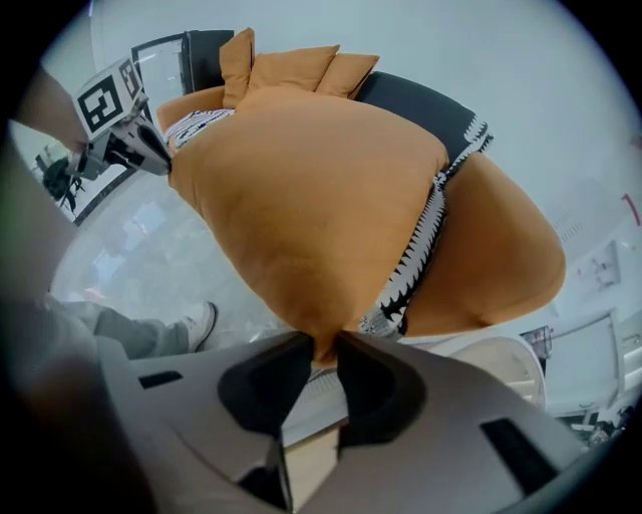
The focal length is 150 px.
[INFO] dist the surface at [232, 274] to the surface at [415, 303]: 58.3 centimeters
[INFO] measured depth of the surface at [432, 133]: 36.4 centimeters
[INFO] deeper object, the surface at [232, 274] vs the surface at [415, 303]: the surface at [232, 274]
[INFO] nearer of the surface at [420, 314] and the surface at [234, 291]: the surface at [420, 314]
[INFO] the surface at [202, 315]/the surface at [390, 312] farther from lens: the surface at [202, 315]
